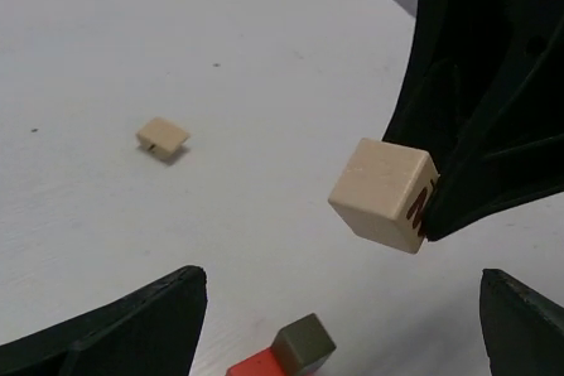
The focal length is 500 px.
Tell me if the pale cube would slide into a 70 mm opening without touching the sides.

Yes

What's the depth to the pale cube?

175 mm

